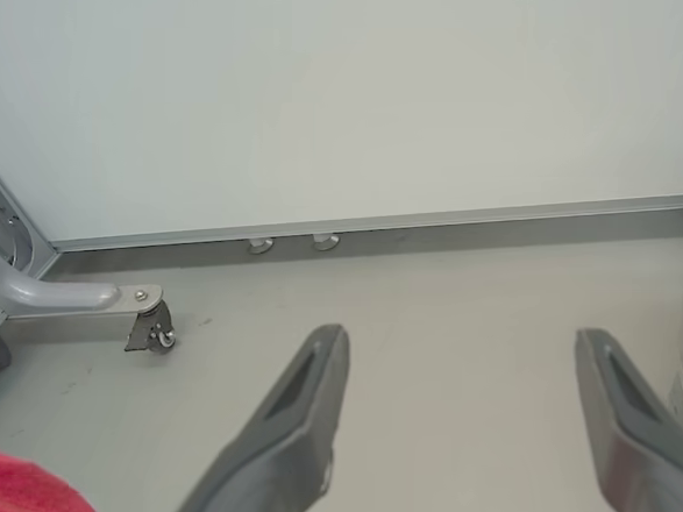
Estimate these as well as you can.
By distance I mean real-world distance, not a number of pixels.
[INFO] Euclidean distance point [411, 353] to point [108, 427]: 35.9 centimeters
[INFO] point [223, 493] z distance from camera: 7.5 centimeters
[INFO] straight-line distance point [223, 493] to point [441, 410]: 54.0 centimeters
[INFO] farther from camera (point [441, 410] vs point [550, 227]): point [550, 227]
